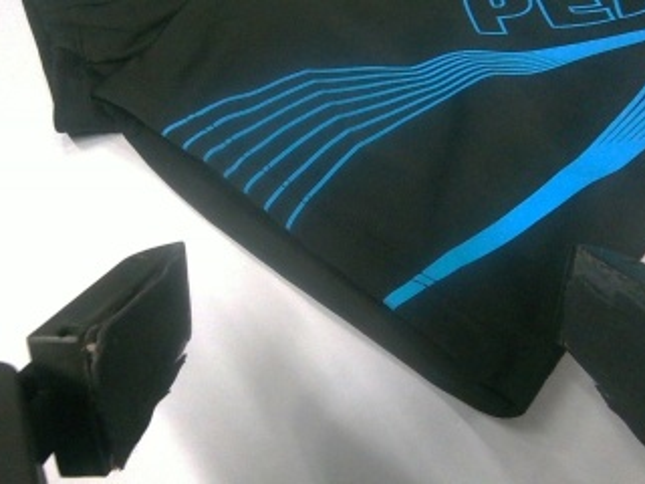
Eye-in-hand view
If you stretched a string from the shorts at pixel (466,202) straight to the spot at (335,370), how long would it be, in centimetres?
7.0 centimetres.
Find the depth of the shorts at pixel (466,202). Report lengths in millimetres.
148 millimetres.
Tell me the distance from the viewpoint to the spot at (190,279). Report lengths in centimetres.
15.3 centimetres.
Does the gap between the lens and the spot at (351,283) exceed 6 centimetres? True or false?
True.
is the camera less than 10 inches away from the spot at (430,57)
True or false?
True.
